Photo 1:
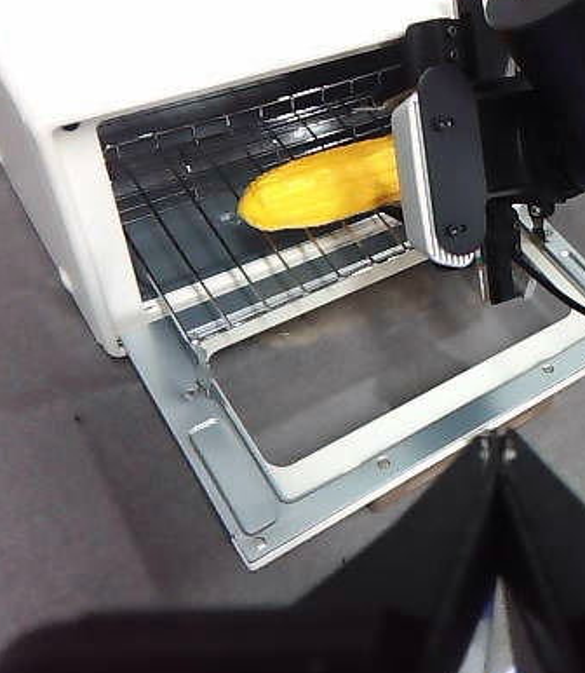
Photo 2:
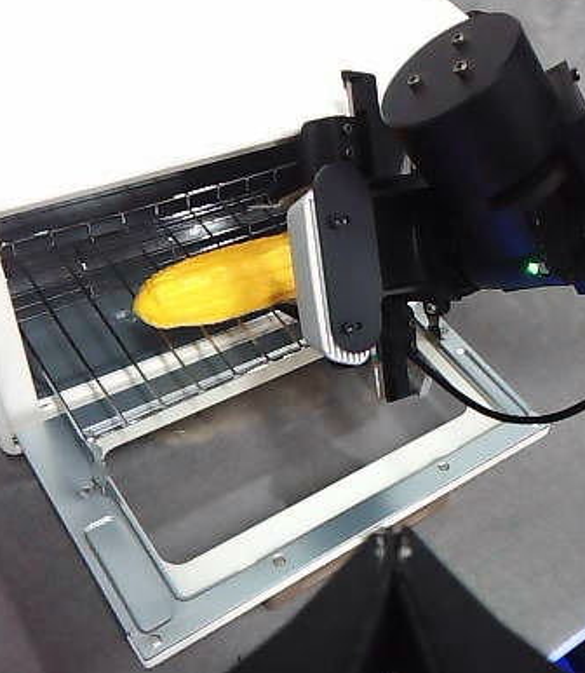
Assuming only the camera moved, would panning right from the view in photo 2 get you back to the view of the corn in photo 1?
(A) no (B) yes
(A)
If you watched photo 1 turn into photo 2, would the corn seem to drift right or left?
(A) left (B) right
(A)
